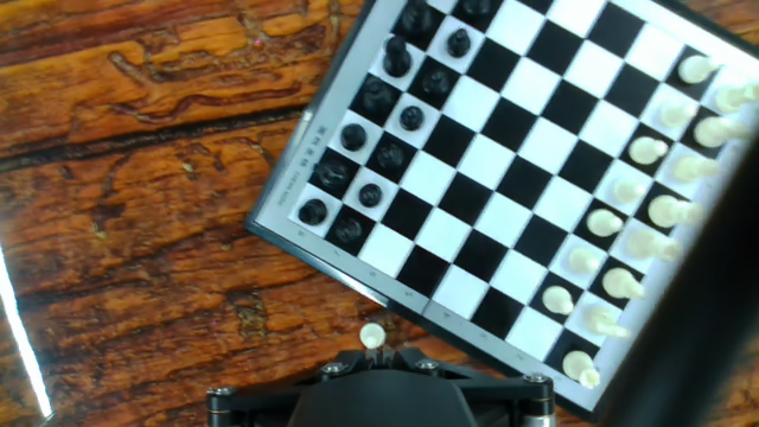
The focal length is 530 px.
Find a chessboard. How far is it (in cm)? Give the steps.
Location: (510, 160)
Endpoints: (341, 49), (690, 244)
Size in the image = √((690 − 341)² + (244 − 49)²) = 400 px
Real size ≈ 21.2 cm
Distance = focal length × real size / size in the image = 530 × 21.2 / 400 = 28.1 cm
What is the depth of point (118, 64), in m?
0.311
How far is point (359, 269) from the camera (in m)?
0.292
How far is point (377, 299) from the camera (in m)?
0.293
